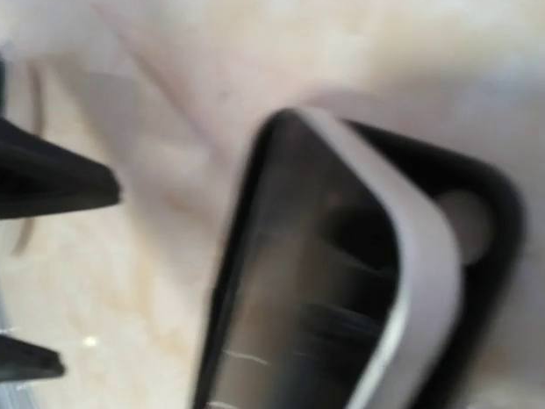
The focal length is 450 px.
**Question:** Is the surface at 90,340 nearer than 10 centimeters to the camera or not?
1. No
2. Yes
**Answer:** 1.

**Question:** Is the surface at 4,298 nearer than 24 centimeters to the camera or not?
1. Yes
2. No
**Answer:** 2.

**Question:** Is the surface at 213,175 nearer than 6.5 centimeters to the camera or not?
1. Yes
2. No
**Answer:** 2.

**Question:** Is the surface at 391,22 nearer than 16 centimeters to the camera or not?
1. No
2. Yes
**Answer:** 2.

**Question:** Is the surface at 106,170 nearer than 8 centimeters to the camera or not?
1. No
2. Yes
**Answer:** 1.

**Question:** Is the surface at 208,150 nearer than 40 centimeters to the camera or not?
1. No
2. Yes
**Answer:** 2.

